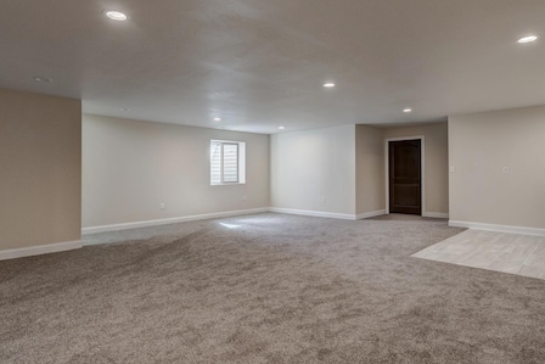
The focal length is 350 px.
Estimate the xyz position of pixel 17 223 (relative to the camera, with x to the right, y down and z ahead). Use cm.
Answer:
(-364, 59, 507)

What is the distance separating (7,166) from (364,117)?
6.39 metres

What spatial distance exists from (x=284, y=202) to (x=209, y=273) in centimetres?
612

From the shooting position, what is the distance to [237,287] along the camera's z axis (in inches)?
140

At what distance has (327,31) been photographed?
290 centimetres

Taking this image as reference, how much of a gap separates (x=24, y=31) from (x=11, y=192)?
297 cm

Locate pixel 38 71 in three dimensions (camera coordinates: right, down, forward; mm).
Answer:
(-2748, -1304, 4116)

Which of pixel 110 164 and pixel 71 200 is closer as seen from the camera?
pixel 71 200

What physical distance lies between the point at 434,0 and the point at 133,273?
4040 millimetres

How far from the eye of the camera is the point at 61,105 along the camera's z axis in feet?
18.1

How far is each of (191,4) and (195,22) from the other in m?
0.30

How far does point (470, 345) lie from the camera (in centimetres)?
233

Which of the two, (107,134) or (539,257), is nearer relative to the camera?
(539,257)

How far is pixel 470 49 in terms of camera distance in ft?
10.8

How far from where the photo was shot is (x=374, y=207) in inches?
360

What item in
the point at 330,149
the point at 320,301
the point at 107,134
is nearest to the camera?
the point at 320,301

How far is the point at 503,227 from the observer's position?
6.52 meters

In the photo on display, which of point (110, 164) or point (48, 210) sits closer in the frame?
point (48, 210)

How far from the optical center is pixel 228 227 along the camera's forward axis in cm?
758

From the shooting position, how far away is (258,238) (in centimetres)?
622

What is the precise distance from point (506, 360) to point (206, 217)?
7.48 m

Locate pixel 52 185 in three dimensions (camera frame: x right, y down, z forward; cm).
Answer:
(-337, 5, 542)

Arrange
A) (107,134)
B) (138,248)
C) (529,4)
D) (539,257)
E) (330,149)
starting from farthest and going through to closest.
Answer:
(330,149) > (107,134) > (138,248) > (539,257) > (529,4)
